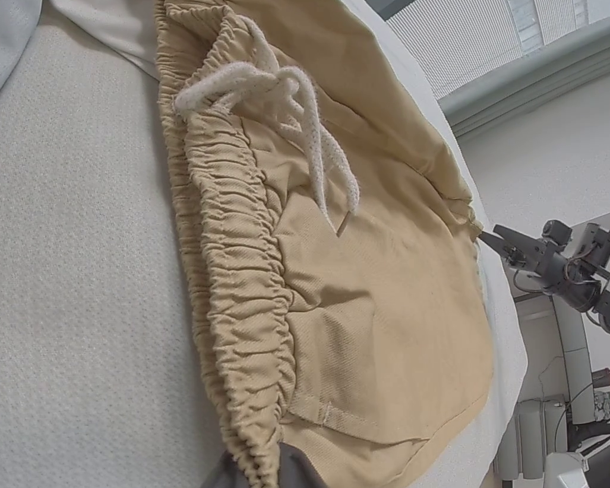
In camera coordinates, the surface at (391, 298) has a depth of 8.0 inches.
Looking at the surface at (84, 165) and the surface at (35, 393), the camera sits closer to the surface at (35, 393).
The image puts the surface at (142, 79) at a depth of 4.5 inches.
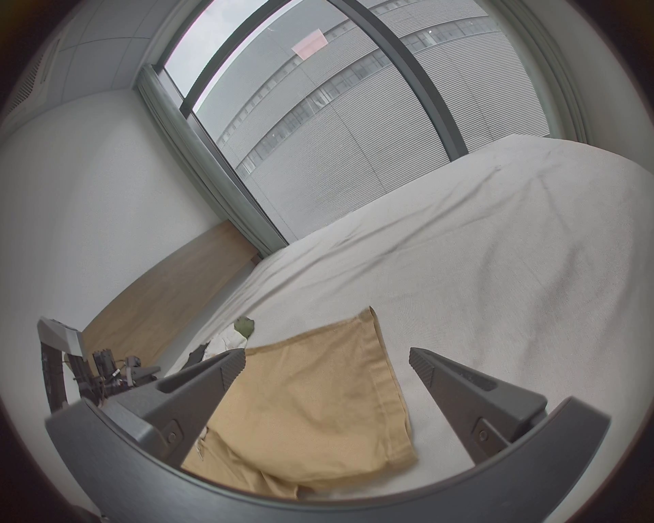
In camera coordinates, the surface at (364, 215) has a depth of 32.0 inches.
Looking at the surface at (346, 155) and the surface at (467, 328), the camera sits closer to the surface at (467, 328).
The image puts the surface at (274, 222) at a depth of 55.2 inches.
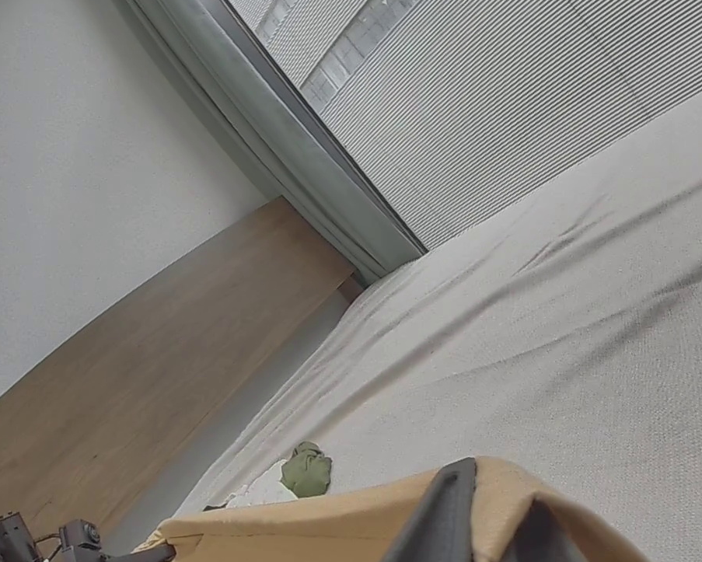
In camera coordinates, the surface at (307, 167) has a depth of 51.9 inches.
Looking at the surface at (366, 89) and the surface at (572, 357), the camera sits closer to the surface at (572, 357).
The image puts the surface at (232, 325) at a depth of 47.8 inches.
